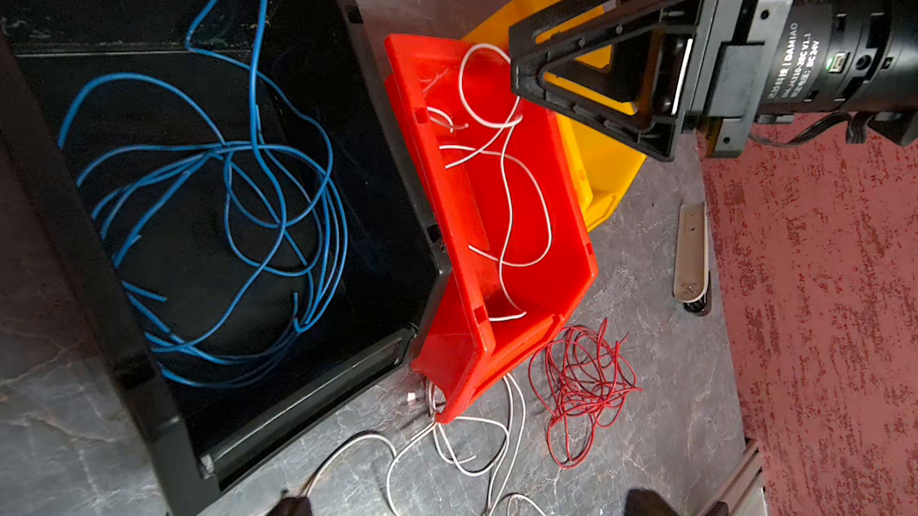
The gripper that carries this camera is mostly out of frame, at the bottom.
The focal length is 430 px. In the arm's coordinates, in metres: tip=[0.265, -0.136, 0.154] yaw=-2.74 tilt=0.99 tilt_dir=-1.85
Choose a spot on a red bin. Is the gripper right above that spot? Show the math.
Red bin: at (475, 346)
Spot straight below the gripper: (276, 455)
Error right in the picture ~ 0.072 m
Error up in the picture ~ 0.042 m
Picture right, in the arm's axes = (cos(yaw), sin(yaw)) = (cos(-2.74), sin(-2.74)) = (-0.920, -0.391)
Picture up, in the arm's axes = (-sin(yaw), cos(yaw)) = (0.391, -0.920)
Move = error right * picture right + error up * picture up = 0.072 * (-0.920, -0.391) + 0.042 * (0.391, -0.920) = (-0.050, -0.067) m
New position = tip + move = (0.265, -0.136) + (-0.050, -0.067) = (0.215, -0.203) m
Distance to move = sqrt((-0.050)**2 + (-0.067)**2) = 0.084 m
Lined up (within 0.02 m)? 0.084 >= 0.02, so no
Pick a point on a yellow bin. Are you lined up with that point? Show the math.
Yellow bin: at (611, 179)
Spot straight below the gripper: (276, 455)
Error right in the picture ~ 0.269 m
Error up in the picture ~ 0.193 m
Picture right, in the arm's axes = (cos(yaw), sin(yaw)) = (cos(-2.74), sin(-2.74)) = (-0.920, -0.391)
Picture up, in the arm's axes = (-sin(yaw), cos(yaw)) = (0.391, -0.920)
Move = error right * picture right + error up * picture up = 0.269 * (-0.920, -0.391) + 0.193 * (0.391, -0.920) = (-0.172, -0.283) m
New position = tip + move = (0.265, -0.136) + (-0.172, -0.283) = (0.093, -0.419) m
Distance to move = sqrt((-0.172)**2 + (-0.283)**2) = 0.331 m
Lined up (within 0.02 m)? 0.331 >= 0.02, so no
